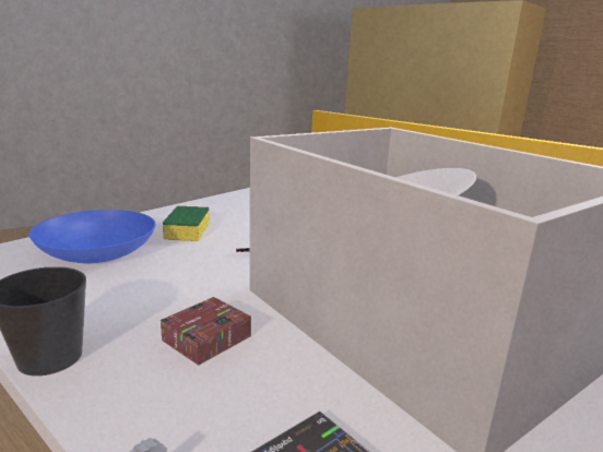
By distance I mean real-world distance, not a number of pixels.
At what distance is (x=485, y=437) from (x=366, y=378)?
139mm

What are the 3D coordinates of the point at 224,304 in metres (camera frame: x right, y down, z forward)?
(-0.095, 0.097, 0.576)

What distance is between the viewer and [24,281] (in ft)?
1.66

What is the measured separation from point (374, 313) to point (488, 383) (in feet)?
0.42

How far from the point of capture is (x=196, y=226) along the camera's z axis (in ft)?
2.73

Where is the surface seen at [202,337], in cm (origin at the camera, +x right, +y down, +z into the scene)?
(-10.7, 12.2, 50.5)

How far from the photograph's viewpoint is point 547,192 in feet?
1.83

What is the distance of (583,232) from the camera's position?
0.37m

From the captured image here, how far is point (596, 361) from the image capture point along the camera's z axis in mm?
497

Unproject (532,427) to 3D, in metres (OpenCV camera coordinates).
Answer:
(0.216, 0.189, 0.438)

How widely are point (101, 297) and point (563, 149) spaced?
879mm

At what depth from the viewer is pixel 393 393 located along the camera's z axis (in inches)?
18.22

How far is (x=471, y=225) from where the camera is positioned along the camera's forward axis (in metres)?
0.36

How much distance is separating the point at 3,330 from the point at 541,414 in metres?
0.52

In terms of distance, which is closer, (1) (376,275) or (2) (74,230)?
(1) (376,275)

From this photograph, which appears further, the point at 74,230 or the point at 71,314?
the point at 74,230

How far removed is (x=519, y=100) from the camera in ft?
7.46

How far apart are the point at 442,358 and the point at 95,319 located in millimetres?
421

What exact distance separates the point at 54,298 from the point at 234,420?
10.06 inches

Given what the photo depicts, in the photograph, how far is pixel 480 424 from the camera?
0.38 meters
